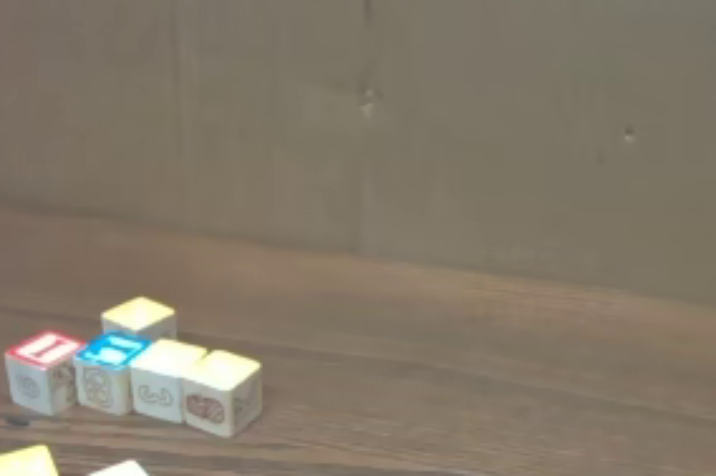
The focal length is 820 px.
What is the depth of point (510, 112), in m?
0.586
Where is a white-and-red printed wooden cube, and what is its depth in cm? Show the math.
Pixel: (41, 371)
Edge pixels: (38, 410), (45, 333)
Apparent size = sqrt((45 - 38)^2 + (410 - 333)^2) = 77 px
True size ≈ 4.1 cm
Distance = focal length * true size / apparent size = 820 * 4.1 / 77 = 43.7 cm
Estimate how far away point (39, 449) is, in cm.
35.4
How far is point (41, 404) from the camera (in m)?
0.424
